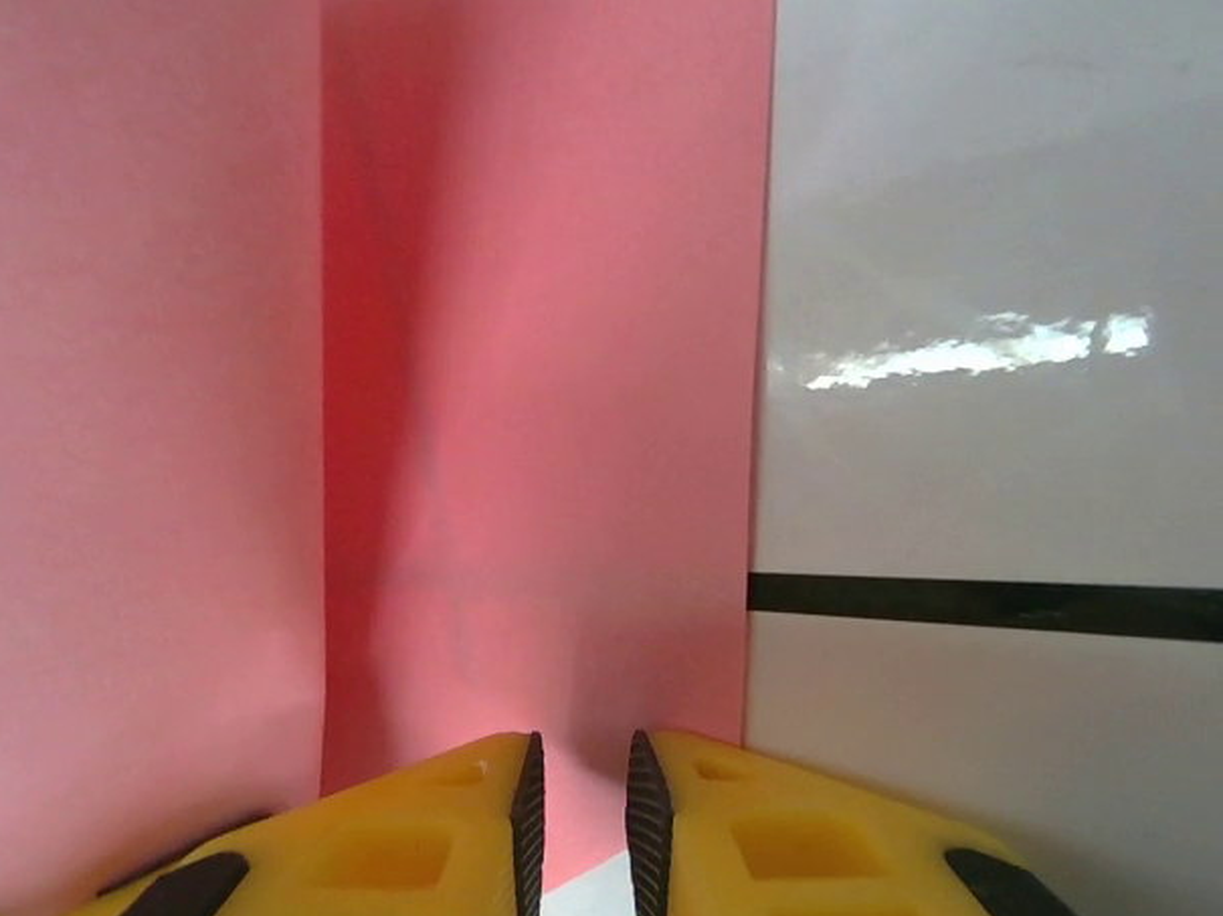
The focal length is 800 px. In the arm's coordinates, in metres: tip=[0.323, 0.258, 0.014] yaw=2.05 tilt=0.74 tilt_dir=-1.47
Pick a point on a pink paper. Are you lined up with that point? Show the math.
Pink paper: at (124, 138)
Going straight down, the gripper lands at: (612, 757)
Gap right in the image ≈ -0.024 m
Gap up in the image ≈ 0.069 m
Image right, in the arm's axes = (cos(yaw), sin(yaw)) = (cos(2.05), sin(2.05)) = (-0.461, 0.887)
Image up, in the arm's axes = (-sin(yaw), cos(yaw)) = (-0.887, -0.461)
Move = gap right · image right + gap up · image up = -0.024 · (-0.461, 0.887) + 0.069 · (-0.887, -0.461) = (-0.050, -0.053) m
Goal = tip + move = (0.323, 0.258) + (-0.050, -0.053) = (0.273, 0.205) m
Length of the move = √((-0.050)² + (-0.053)²) = 0.073 m
Lined up (within 0.02 m)? 0.073 ≥ 0.02, so no
